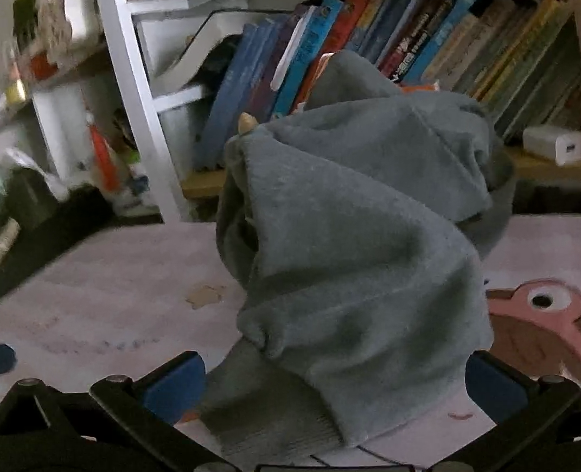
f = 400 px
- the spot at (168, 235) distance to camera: 0.504 m
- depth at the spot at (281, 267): 0.204 m
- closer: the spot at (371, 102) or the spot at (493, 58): the spot at (371, 102)
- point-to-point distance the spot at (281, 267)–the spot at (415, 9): 0.323 m
